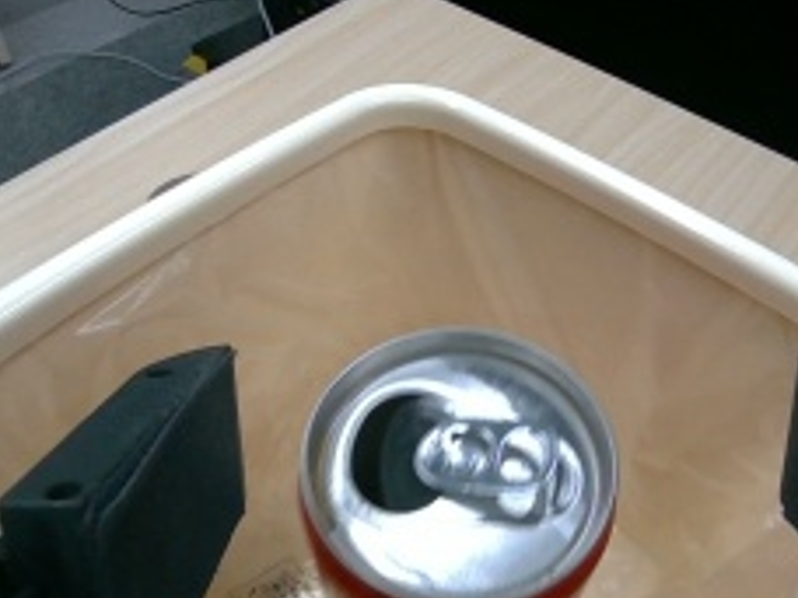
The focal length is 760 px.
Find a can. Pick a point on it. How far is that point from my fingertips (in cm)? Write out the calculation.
Where the fingertips would meet: pixel (523, 390), depth ≈ 11.4 cm
Can: pixel (460, 456), depth ≈ 13.1 cm
Ahead = object depth − fingertip depth = 13.1 − 11.4 = 1.7 cm
Right of the fingertips ≈ -0.9 cm
Down from the fingertips ≈ 1.3 cm
Total distance = √(ahead² + right² + down²) = √(1.7² + (-0.9)² + 1.3²) = 2.3 cm
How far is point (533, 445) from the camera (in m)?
0.13
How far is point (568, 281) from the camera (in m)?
0.22
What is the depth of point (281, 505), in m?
0.26
